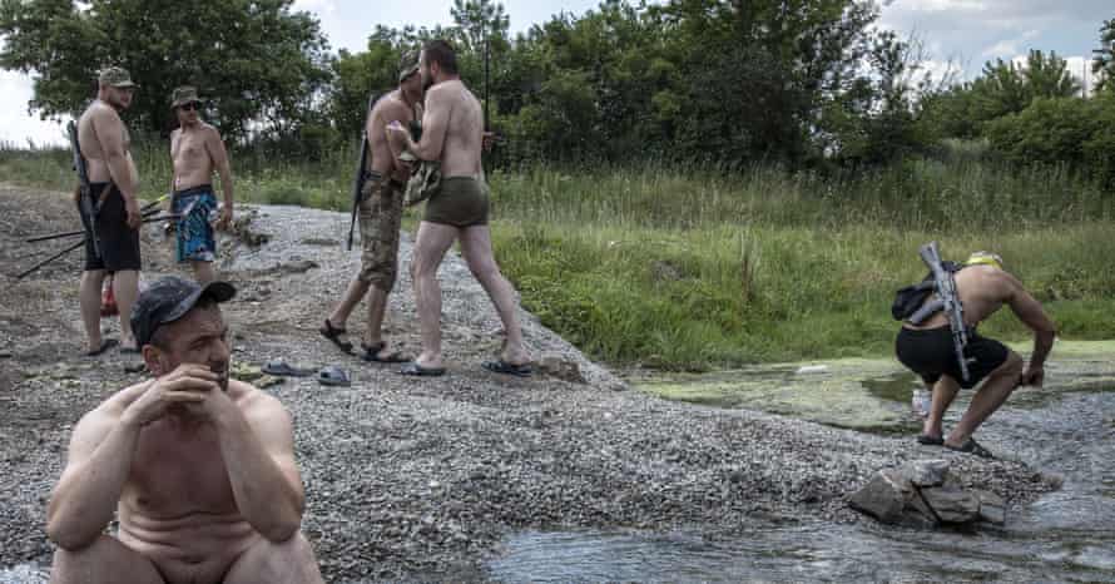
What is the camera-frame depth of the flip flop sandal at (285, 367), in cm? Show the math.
Edges: (263, 364), (314, 373)
Physical size parallel to the image plane ≈ 33.4 cm
Size in pixels = sqrt((314 - 263)^2 + (373 - 364)^2) = 52 px
Focal length ≈ 1130 px
Distance = focal length * physical size / size in pixels = 1130 * 33.4 / 52 = 725.8 cm
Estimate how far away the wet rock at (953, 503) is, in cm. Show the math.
Edges: (922, 496), (979, 501)
Physical size parallel to the image plane ≈ 27.1 cm
Size in pixels = sqrt((979 - 922)^2 + (501 - 496)^2) = 57 px
Distance = focal length * physical size / size in pixels = 1130 * 27.1 / 57 = 537.2 cm
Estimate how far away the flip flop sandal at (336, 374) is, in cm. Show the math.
Edges: (316, 377), (350, 377)
Physical size parallel to the image plane ≈ 21.1 cm
Size in pixels = 350 - 316 = 34 px
Distance = focal length * physical size / size in pixels = 1130 * 21.1 / 34 = 701.3 cm
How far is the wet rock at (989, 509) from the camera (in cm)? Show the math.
Edges: (991, 491), (991, 523)
Physical size parallel to the image plane ≈ 15.3 cm
Size in pixels = 523 - 491 = 32 px
Distance = focal length * physical size / size in pixels = 1130 * 15.3 / 32 = 540.3 cm
